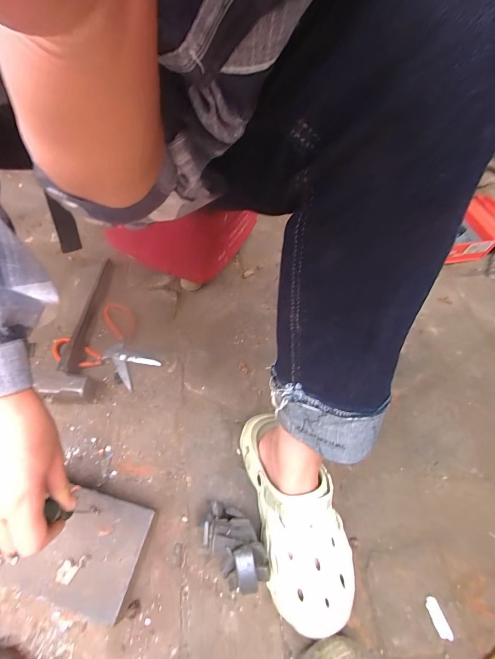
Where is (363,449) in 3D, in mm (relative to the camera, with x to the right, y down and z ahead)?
(107, 114, 301)

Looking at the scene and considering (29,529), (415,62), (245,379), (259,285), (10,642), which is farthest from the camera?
(259,285)

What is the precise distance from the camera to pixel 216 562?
393 millimetres

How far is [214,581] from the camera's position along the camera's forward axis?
1.248 ft

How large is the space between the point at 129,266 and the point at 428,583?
748mm

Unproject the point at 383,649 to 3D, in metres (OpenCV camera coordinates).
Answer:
(0.161, 0.385, 0.362)

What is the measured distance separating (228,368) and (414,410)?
0.339 m

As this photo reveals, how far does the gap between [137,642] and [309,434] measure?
1.075 ft

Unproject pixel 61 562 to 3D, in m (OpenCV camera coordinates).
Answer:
(-0.213, 0.268, 0.323)

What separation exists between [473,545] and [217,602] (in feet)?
1.174

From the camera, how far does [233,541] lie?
0.364 meters

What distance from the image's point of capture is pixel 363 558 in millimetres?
420

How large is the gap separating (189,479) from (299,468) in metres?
0.183

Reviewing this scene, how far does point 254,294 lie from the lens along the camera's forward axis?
69.4 cm

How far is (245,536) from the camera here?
0.373m

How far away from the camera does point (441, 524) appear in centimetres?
46.0

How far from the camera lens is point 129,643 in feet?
1.087

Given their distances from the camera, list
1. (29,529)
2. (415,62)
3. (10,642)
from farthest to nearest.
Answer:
(10,642), (29,529), (415,62)

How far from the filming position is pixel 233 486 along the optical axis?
0.452 m

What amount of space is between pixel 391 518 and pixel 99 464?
0.441 m

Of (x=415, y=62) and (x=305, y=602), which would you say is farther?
(x=305, y=602)

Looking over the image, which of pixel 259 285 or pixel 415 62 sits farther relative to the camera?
pixel 259 285

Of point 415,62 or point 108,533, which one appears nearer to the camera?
point 415,62
